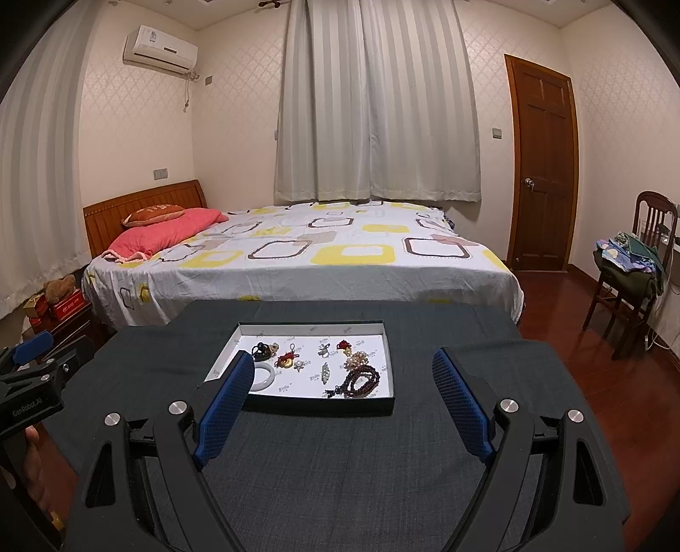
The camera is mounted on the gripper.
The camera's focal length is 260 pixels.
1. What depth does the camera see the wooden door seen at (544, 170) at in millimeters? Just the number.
1630
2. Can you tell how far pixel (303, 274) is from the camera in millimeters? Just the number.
755
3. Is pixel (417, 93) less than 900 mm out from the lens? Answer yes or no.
No
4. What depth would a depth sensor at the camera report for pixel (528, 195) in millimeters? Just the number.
1761
